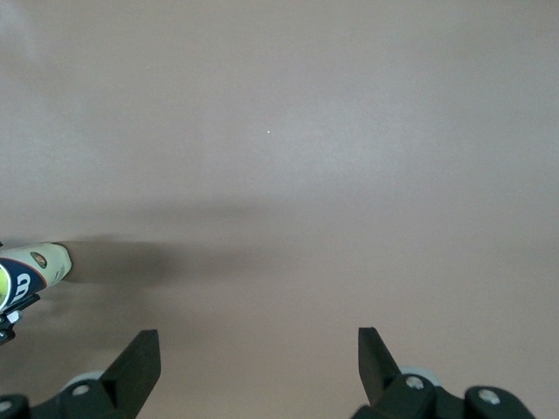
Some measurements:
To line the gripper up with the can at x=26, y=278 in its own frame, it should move 326 millimetres left and 62 millimetres down.
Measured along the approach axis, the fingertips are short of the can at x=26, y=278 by 280 millimetres.
